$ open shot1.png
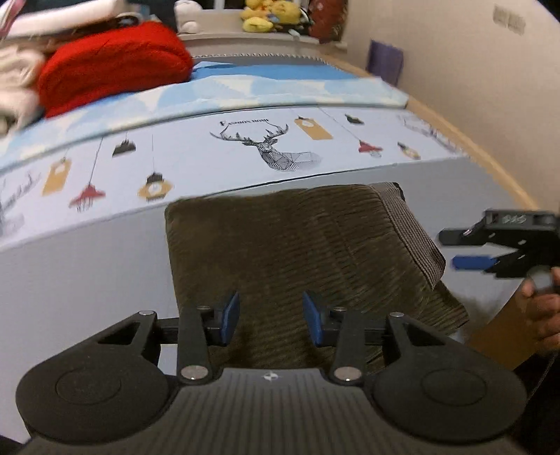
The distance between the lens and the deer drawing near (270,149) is 51.0 centimetres.
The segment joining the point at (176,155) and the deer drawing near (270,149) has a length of 18.8 centimetres.
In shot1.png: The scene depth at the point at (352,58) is 128.9 centimetres.
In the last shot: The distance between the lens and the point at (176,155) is 47.1 centimetres.
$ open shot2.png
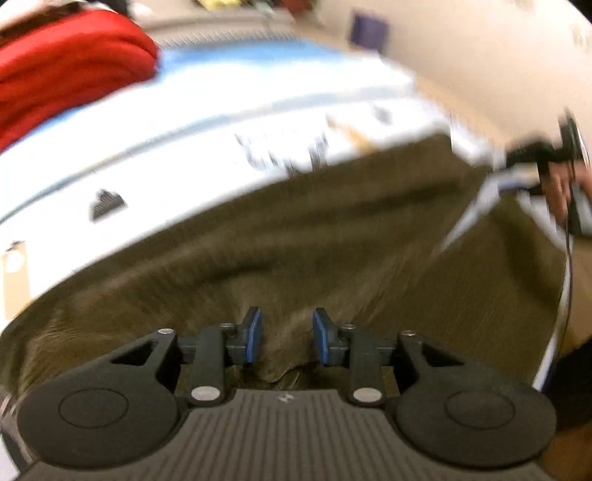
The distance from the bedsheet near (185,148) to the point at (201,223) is 22.0 centimetres.
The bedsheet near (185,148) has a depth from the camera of 38.2 centimetres.
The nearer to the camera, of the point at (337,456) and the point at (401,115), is the point at (337,456).
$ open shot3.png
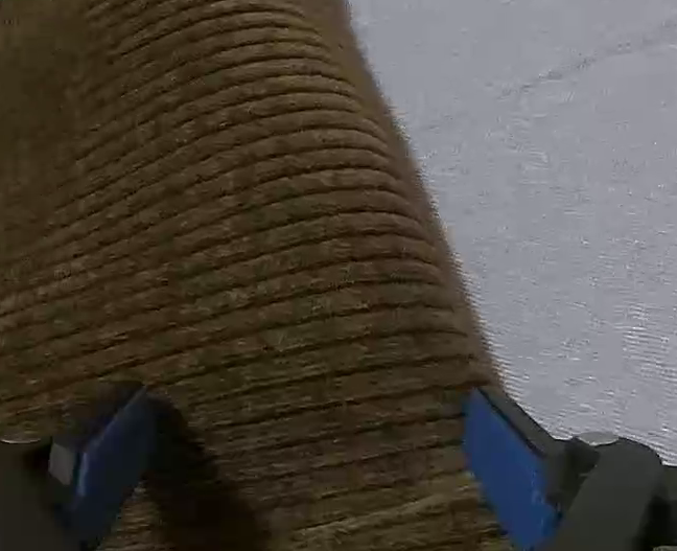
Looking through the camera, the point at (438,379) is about 14.7 centimetres away.
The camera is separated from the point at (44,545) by 7.1 centimetres.
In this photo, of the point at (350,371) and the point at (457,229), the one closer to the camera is the point at (350,371).
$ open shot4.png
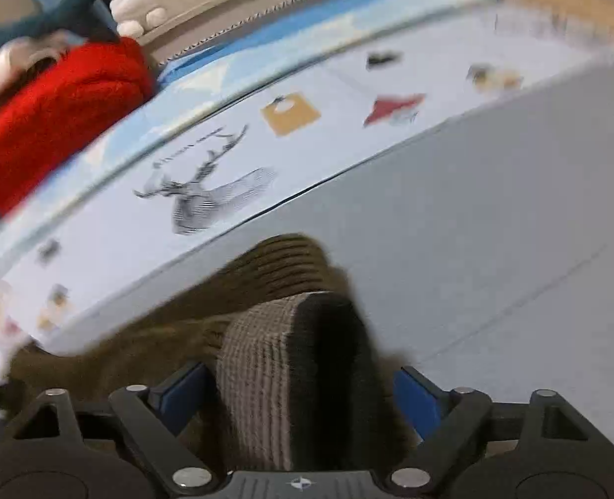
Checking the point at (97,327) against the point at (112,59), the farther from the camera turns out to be the point at (112,59).
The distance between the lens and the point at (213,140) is 49.7 centimetres.
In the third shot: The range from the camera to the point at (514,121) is 22.9 centimetres.
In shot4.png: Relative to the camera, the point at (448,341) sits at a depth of 19.6 centimetres.
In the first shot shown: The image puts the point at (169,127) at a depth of 55.2 centimetres.
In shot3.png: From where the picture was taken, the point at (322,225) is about 17.2 centimetres away.
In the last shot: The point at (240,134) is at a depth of 47.7 centimetres.
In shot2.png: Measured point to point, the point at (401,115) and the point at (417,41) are 87.4 centimetres apart.
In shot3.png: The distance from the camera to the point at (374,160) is 18.1 centimetres.
